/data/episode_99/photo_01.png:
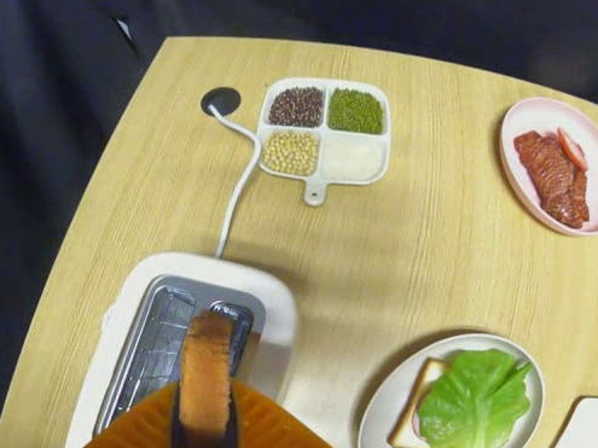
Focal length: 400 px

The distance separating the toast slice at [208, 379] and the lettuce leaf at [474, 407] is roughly 34 cm.
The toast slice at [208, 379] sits 11 cm from the camera.
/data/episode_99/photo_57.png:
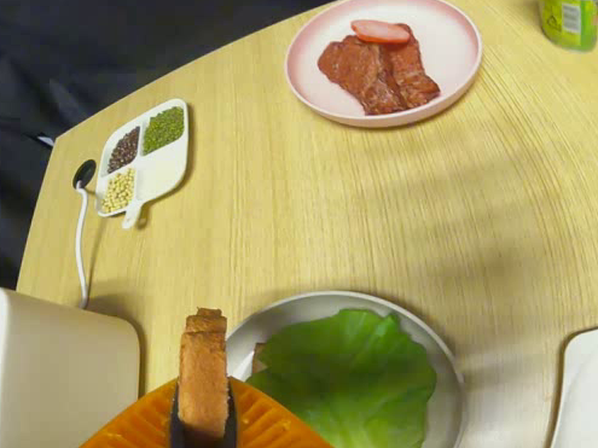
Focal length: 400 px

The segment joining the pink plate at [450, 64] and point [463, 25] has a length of 6 cm.
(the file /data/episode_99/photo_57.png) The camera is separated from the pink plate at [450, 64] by 34 cm.
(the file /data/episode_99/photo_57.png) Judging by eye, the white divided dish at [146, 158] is 47 cm from the camera.
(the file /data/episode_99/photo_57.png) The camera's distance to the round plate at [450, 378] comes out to 23 cm.
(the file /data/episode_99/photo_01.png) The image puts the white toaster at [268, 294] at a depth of 25 cm.
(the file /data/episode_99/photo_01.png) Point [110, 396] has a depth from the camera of 23 cm.
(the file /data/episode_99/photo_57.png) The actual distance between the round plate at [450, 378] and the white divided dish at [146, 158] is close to 44 cm.
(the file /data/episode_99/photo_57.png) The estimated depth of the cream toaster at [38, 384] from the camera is 23 cm.
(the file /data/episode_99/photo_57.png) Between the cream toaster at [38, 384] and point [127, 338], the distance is 11 cm.
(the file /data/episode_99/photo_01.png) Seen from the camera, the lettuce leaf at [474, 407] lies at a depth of 33 cm.
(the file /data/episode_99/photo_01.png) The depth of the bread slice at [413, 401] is 35 cm.
